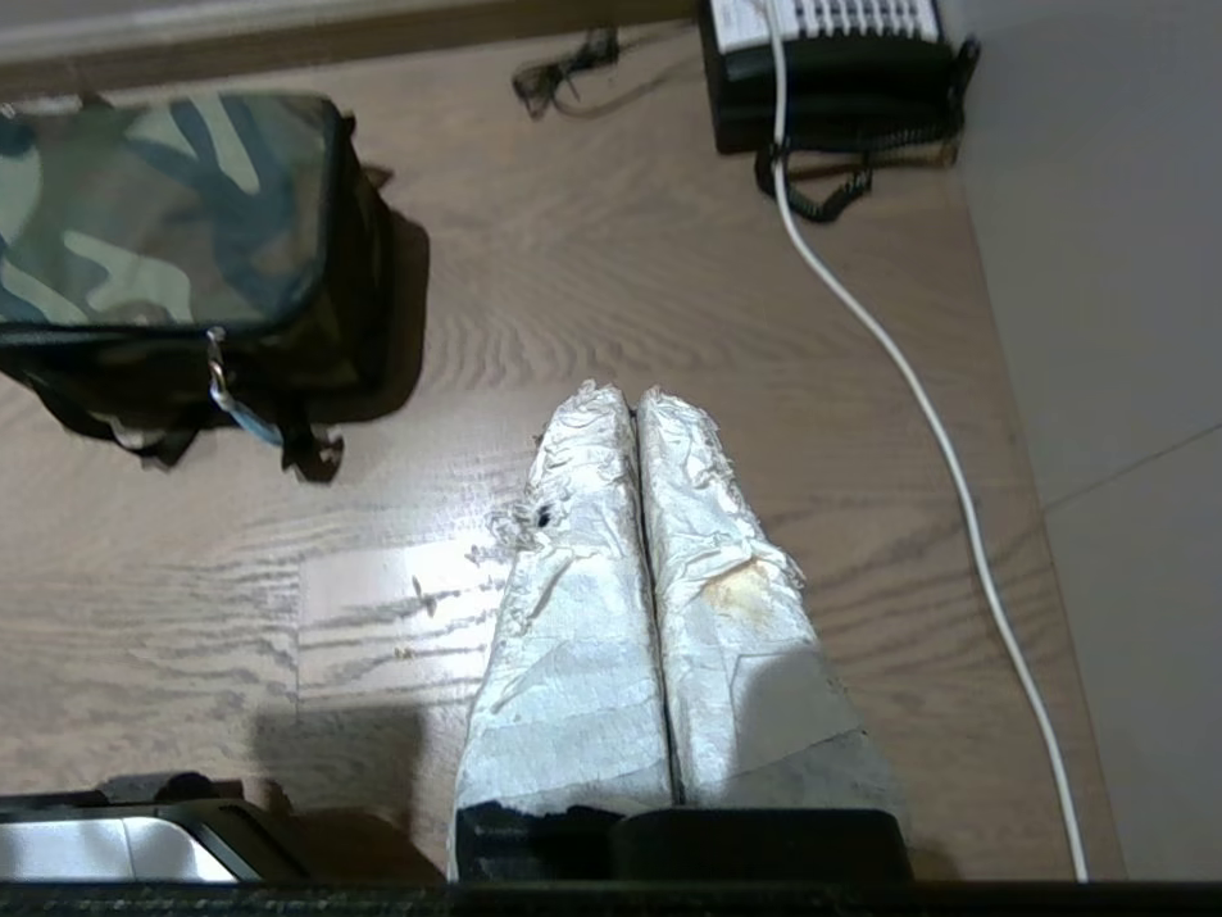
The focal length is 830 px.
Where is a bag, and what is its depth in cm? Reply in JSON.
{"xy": [149, 254], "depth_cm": 57.7}
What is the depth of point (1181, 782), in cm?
51.3
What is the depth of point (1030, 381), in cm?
64.6
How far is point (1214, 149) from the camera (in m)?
0.436
